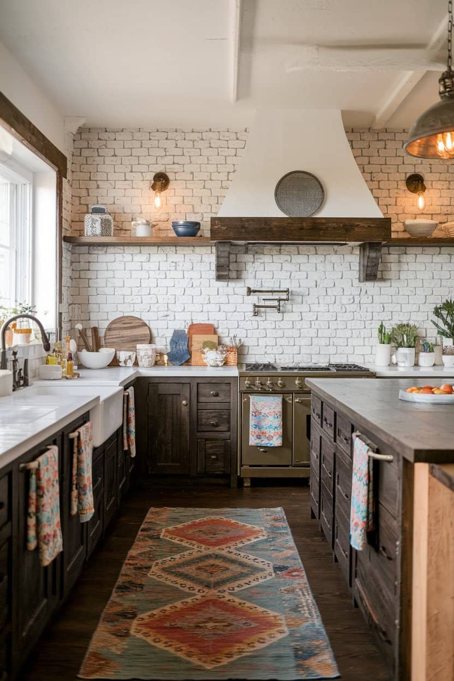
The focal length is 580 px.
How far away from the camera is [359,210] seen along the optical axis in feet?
17.4

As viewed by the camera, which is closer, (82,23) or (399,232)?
(82,23)

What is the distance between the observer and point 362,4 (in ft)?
11.5

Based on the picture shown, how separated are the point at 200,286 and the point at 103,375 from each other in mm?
1471

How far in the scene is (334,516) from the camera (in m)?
3.35

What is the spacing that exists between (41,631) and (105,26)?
3.53 metres

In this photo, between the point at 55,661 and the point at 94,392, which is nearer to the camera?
the point at 55,661

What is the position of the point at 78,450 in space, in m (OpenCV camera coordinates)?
(-0.74, 0.55, 2.86)

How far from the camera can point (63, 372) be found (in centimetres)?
475

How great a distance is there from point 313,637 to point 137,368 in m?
3.16

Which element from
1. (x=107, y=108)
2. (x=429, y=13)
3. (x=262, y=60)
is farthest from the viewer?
(x=107, y=108)

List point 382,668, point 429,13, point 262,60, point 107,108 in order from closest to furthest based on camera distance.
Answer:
point 382,668, point 429,13, point 262,60, point 107,108

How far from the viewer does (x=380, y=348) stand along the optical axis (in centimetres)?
566

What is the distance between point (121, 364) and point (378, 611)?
3.73 m

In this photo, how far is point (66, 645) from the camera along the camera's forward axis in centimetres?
253

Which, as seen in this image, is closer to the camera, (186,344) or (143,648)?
(143,648)

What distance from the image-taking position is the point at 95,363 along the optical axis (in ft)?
17.5

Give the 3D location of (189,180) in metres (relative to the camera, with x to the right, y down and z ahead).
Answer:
(-0.38, -1.61, 5.79)

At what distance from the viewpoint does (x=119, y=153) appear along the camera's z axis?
19.0 ft

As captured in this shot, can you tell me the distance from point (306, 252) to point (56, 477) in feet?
13.1

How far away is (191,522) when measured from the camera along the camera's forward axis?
13.5ft

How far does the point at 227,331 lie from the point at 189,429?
1176mm

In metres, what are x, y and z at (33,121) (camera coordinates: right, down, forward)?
(-1.55, -1.74, 4.60)
